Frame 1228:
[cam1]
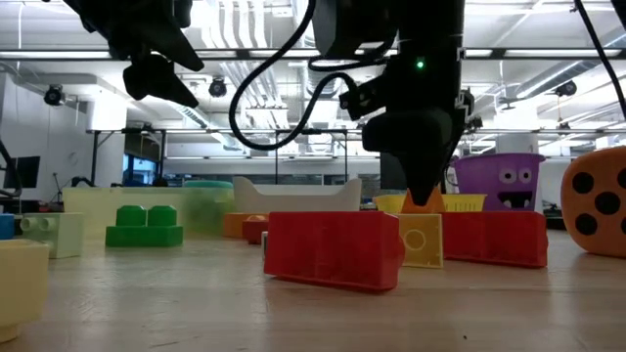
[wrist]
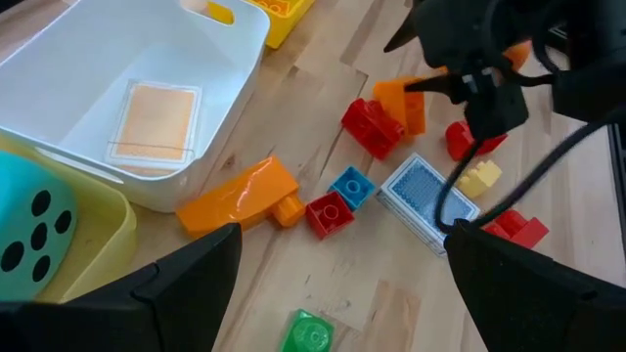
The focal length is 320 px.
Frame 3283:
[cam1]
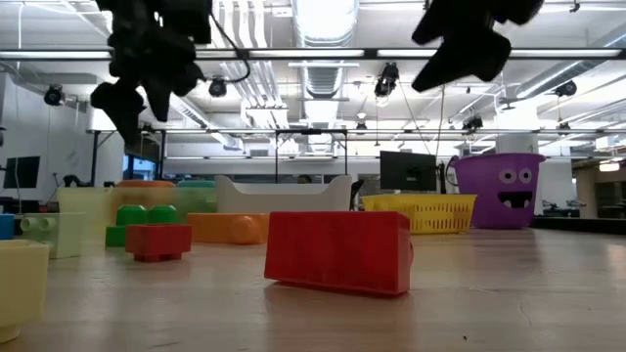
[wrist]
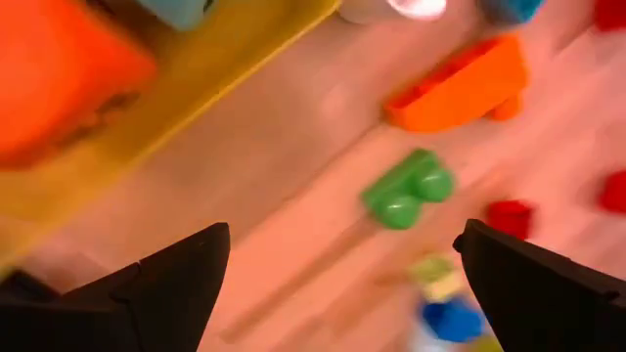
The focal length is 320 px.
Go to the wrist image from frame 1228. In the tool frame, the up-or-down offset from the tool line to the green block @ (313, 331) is 0.120 metres down.
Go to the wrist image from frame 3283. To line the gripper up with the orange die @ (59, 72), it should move 0.106 metres to the left and 0.053 metres up.
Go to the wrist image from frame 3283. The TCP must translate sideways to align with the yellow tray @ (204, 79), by 0.082 metres to the left.
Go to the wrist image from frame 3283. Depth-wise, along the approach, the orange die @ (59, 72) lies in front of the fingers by 0.027 metres.
